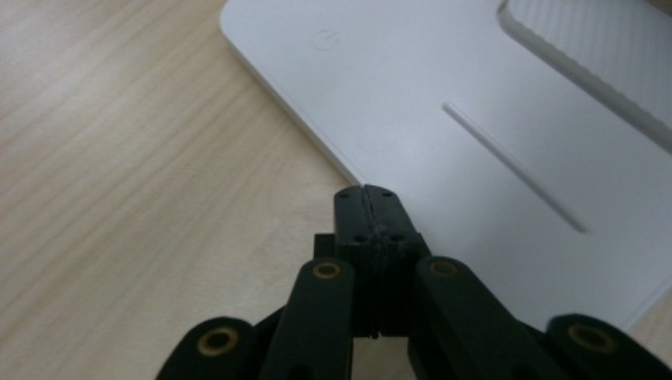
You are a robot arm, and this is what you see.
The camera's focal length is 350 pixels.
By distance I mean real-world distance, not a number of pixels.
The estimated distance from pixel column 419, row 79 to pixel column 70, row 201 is 13 cm.
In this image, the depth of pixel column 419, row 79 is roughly 11 cm.
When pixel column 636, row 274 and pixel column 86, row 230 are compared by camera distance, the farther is pixel column 86, row 230.
